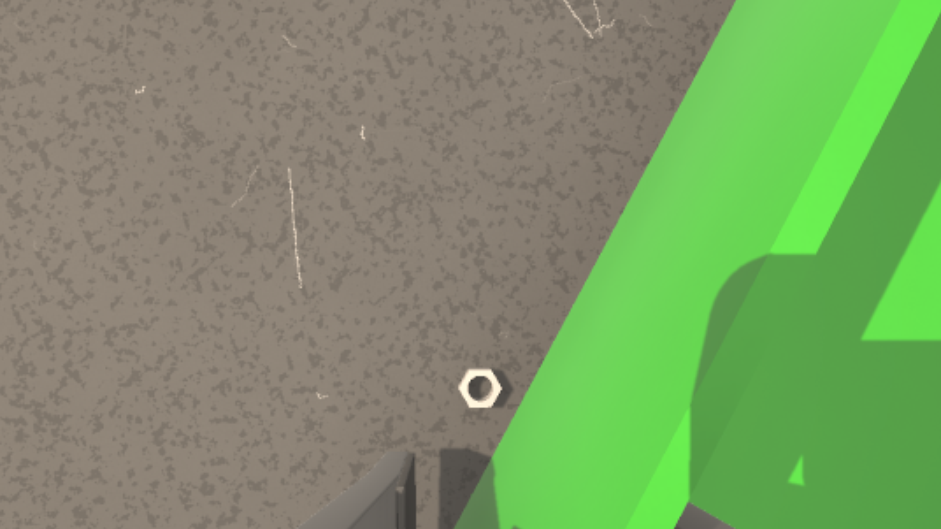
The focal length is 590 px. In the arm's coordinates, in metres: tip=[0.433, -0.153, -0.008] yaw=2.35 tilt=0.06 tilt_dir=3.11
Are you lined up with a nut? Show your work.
Nut: at (488, 398)
Spot straight below the gripper: (491, 478)
Offset right in the picture ≈ -0.001 m
Offset up in the picture ≈ 0.022 m
Picture right, in the arm's axes = (cos(yaw), sin(yaw)) = (cos(2.35), sin(2.35)) = (-0.703, 0.711)
Picture up, in the arm's axes = (-sin(yaw), cos(yaw)) = (-0.711, -0.703)
Move = offset right × picture right + offset up × picture up = -0.001 × (-0.703, 0.711) + 0.022 × (-0.711, -0.703) = (-0.015, -0.016) m
New position = tip + move = (0.433, -0.153) + (-0.015, -0.016) = (0.418, -0.169) m
Distance to move = √((-0.015)² + (-0.016)²) = 0.022 m
Lined up (within 0.02 m)? 0.022 ≥ 0.02, so no
